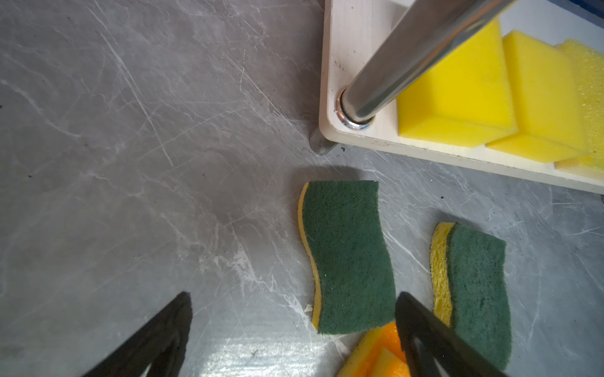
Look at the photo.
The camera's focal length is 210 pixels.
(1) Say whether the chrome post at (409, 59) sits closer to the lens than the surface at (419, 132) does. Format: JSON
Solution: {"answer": true}
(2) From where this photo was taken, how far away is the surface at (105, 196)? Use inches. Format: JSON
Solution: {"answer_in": 6.2}
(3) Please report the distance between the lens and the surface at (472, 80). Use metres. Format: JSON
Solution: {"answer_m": 0.137}
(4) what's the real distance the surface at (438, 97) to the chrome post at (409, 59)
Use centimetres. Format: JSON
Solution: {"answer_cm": 4.9}
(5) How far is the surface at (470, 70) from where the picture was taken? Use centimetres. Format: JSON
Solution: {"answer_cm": 13.8}
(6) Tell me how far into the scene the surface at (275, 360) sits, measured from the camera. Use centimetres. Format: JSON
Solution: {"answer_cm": 16.8}
